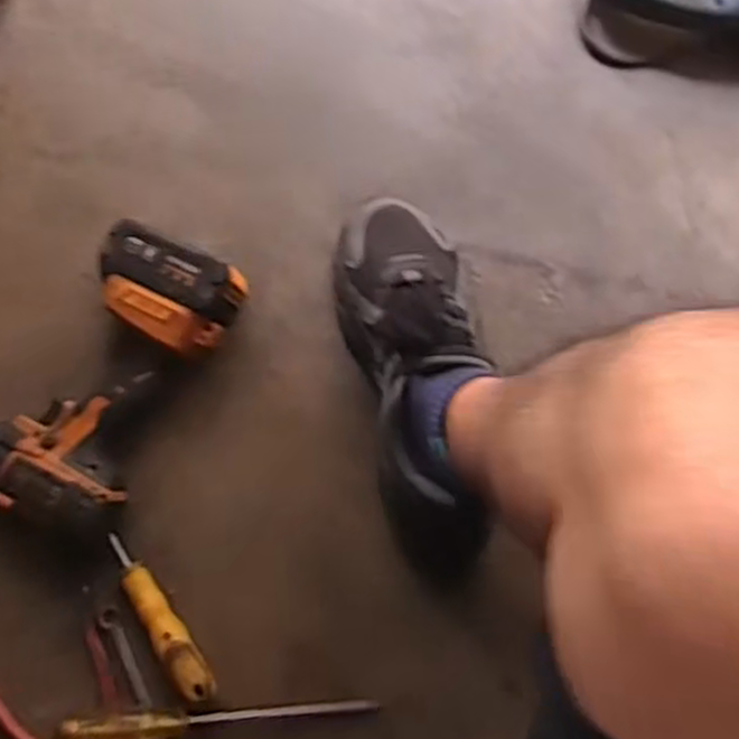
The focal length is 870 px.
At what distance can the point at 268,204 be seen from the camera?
0.77 m

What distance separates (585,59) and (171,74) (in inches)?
15.41

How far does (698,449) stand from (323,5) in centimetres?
65.4

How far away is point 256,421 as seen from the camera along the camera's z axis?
74.7 centimetres

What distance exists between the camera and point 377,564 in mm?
748

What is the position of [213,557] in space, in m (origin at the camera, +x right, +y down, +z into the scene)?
(-0.129, 0.148, 0.741)

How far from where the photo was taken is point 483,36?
0.80 meters

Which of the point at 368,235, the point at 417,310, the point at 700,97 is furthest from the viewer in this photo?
the point at 700,97

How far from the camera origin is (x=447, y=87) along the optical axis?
79.3 cm

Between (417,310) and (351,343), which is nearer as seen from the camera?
(417,310)

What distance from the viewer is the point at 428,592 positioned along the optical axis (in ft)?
2.42

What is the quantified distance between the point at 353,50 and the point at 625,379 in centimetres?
58.4

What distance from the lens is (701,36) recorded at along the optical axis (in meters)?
0.78

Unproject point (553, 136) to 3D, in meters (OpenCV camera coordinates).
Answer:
(0.171, -0.220, 0.792)

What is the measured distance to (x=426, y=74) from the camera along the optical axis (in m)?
0.79

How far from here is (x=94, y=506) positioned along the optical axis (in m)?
0.66

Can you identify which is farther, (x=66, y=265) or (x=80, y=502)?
(x=66, y=265)

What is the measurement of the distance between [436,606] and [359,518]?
90mm

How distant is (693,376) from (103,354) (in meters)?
0.59

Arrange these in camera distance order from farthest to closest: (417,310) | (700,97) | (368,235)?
(700,97) > (368,235) > (417,310)

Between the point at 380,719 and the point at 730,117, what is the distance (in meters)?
0.61

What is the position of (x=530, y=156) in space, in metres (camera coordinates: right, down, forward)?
(0.149, -0.201, 0.791)

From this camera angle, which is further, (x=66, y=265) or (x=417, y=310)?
(x=66, y=265)
